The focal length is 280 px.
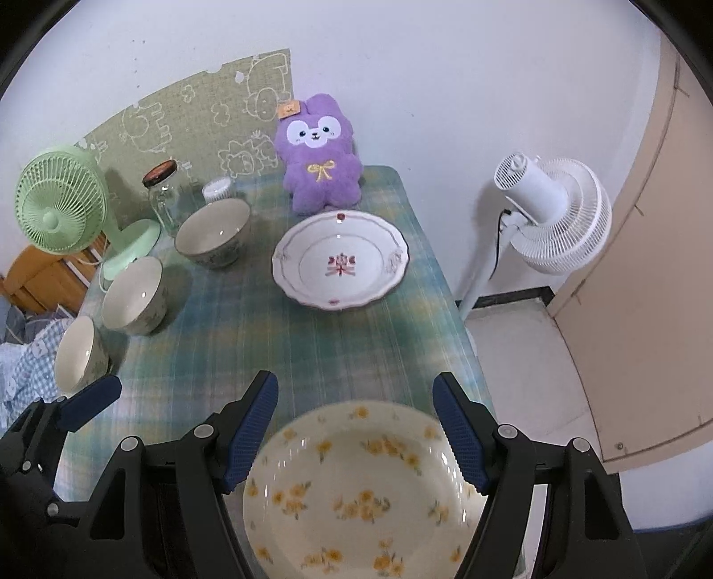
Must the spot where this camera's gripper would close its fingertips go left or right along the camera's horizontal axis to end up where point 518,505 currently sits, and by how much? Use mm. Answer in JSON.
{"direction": "right", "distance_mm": 39}

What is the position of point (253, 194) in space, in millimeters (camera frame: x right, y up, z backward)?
(-205, 223, -496)

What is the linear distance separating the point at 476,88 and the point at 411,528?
2.316ft

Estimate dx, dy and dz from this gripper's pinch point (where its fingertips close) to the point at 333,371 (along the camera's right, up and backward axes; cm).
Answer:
(-2.4, -3.5, -16.0)

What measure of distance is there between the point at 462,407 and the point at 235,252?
348 mm

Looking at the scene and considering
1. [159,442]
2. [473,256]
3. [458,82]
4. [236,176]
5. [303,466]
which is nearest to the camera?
[303,466]

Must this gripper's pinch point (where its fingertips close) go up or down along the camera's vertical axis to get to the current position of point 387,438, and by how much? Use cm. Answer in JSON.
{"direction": "down", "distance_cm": 7.8}

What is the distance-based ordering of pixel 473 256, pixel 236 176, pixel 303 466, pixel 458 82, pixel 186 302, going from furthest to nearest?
pixel 473 256 > pixel 236 176 > pixel 458 82 > pixel 186 302 > pixel 303 466

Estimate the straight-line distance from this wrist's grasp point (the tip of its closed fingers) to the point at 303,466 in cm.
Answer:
13.8

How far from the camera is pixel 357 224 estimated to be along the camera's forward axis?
0.39 meters

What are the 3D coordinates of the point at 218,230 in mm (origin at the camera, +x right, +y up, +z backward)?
(-216, 117, -385)

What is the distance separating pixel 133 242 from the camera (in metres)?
0.42

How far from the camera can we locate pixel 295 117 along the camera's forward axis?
379 millimetres

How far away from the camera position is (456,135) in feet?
1.61

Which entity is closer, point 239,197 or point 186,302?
point 186,302

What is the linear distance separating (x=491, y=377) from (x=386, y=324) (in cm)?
87.6

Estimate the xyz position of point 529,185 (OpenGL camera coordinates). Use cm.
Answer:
(32.6, 22.5, -40.3)

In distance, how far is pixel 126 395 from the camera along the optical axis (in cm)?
27.0

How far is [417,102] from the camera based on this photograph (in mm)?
426

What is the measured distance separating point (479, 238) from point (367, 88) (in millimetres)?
560

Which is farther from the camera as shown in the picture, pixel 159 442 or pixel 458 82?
pixel 458 82

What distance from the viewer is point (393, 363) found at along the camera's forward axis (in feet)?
0.96

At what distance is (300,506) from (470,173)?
0.72 m

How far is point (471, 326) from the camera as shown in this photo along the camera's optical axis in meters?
1.11

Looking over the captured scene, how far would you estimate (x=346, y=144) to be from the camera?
0.41 meters

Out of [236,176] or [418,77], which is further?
[236,176]

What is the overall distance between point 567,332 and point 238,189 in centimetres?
138.6
